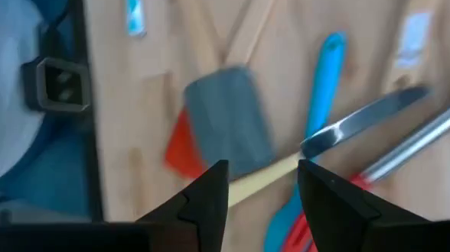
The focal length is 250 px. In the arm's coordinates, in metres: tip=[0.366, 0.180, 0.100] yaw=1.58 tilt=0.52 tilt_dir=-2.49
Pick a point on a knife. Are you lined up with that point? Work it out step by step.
Knife: at (370, 119)
Where the gripper would land: (296, 155)
Error right in the image ≈ 0.055 m
Error up in the image ≈ 0.028 m
Image right, in the arm's axes = (cos(yaw), sin(yaw)) = (cos(1.58), sin(1.58)) = (-0.009, 1.000)
Image up, in the arm's axes = (-sin(yaw), cos(yaw)) = (-1.000, -0.009)
Move = error right × image right + error up × image up = 0.055 × (-0.009, 1.000) + 0.028 × (-1.000, -0.009) = (-0.028, 0.055) m
Goal = tip + move = (0.366, 0.180) + (-0.028, 0.055) = (0.338, 0.235) m
Distance to move = √((-0.028)² + 0.055²) = 0.062 m
Lined up (within 0.02 m)? 0.062 ≥ 0.02, so no
